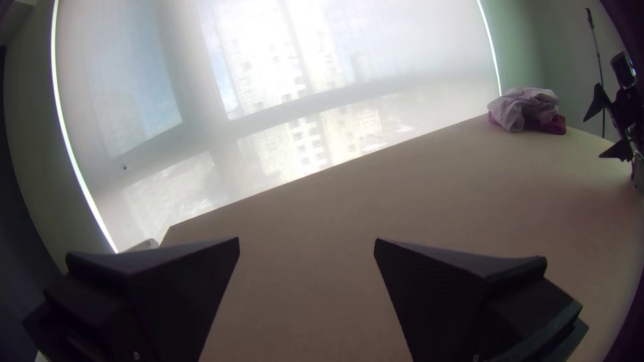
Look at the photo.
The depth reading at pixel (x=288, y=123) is 68 centimeters.
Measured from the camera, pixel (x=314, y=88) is 66 centimeters away.
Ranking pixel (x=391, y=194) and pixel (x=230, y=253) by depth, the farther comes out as pixel (x=391, y=194).
